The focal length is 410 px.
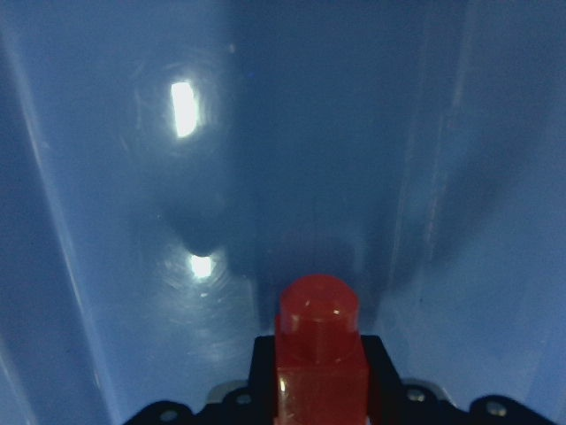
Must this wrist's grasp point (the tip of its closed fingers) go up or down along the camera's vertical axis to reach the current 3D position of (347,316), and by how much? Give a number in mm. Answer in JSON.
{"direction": "up", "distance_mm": 24}

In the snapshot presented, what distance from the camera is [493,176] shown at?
0.486 ft

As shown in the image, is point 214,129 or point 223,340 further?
point 223,340

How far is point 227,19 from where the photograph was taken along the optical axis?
0.12 meters

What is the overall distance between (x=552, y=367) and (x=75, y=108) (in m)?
0.23

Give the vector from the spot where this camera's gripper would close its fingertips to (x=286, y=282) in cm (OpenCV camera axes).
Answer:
(-1.2, -3.1, -0.2)

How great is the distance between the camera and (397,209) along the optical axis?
15.0cm

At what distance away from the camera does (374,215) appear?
0.15 m

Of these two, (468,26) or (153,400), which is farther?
(153,400)

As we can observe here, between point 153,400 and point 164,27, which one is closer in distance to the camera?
point 164,27

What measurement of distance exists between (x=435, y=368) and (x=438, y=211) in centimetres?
8.2

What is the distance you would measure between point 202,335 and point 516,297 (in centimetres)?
13.3

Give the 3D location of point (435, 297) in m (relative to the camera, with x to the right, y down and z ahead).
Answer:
(0.062, 0.034, 0.170)

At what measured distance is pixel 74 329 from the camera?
15.1 centimetres

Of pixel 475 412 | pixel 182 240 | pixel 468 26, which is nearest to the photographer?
pixel 475 412

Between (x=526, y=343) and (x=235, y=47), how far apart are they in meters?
0.18

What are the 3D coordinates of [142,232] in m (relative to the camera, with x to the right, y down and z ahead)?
(-0.049, 0.006, 0.142)

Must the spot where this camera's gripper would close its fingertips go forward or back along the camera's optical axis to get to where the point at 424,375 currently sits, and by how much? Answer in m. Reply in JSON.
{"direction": "forward", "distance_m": 0.030}

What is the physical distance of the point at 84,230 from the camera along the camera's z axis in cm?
13.9

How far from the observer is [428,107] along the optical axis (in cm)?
13.4

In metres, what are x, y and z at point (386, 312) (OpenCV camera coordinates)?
(0.042, 0.041, 0.171)

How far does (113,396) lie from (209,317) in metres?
0.06

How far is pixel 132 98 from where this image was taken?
0.402ft

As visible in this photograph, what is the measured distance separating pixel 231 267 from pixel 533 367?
0.511 feet

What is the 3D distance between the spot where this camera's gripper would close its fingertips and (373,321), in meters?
0.03

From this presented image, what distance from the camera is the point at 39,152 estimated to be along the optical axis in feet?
0.41

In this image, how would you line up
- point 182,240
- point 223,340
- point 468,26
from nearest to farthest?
point 468,26 → point 182,240 → point 223,340
